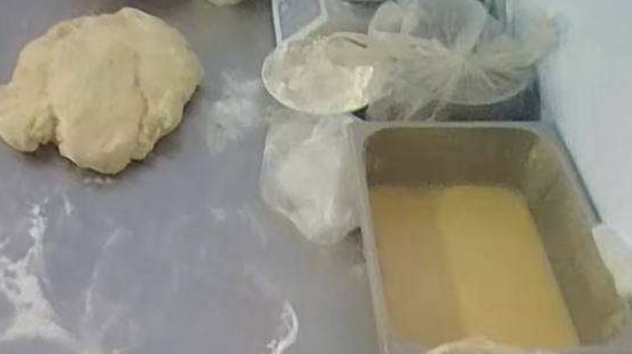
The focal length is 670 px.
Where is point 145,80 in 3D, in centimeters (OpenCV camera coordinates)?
(-24.2, -13.7, 95.5)

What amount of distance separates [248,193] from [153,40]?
12.26 inches

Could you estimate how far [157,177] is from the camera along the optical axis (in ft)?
3.012

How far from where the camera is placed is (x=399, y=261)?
82.8cm

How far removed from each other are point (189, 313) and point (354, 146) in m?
0.284

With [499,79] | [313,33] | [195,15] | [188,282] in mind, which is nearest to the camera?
[188,282]

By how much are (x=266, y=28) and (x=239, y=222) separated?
0.479 metres

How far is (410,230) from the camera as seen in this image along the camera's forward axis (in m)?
0.826

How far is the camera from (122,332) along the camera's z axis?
2.465ft

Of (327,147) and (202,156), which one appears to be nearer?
(327,147)

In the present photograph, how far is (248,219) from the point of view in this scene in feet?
2.808

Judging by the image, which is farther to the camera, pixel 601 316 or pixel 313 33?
pixel 313 33

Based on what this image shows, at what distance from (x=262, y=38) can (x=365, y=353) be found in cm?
68.1

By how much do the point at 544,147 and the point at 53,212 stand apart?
616 millimetres

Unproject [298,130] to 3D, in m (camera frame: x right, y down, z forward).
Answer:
(-0.023, -0.062, 0.893)

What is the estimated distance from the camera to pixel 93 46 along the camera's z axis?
0.995 meters

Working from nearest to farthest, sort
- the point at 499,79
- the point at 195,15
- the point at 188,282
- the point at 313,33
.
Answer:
the point at 188,282 → the point at 499,79 → the point at 313,33 → the point at 195,15

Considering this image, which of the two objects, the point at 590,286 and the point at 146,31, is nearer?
the point at 590,286

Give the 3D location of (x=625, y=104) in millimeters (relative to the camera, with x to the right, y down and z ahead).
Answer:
(380, -89, 826)

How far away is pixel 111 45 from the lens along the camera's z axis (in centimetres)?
100.0

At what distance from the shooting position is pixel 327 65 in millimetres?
984

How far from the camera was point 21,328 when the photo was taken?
0.746m

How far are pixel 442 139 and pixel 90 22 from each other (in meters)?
0.573
